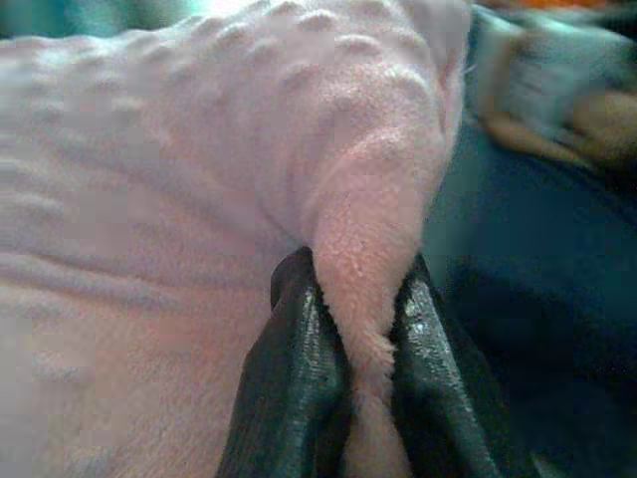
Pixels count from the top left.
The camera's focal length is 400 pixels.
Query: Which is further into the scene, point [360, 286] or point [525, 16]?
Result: Point [525, 16]
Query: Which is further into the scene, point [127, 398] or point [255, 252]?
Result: Point [255, 252]
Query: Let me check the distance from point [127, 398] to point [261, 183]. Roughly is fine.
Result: Around 6cm
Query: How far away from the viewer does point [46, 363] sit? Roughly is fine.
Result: Around 9cm
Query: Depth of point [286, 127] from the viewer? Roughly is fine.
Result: Around 10cm
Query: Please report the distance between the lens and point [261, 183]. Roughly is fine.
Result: Around 11cm
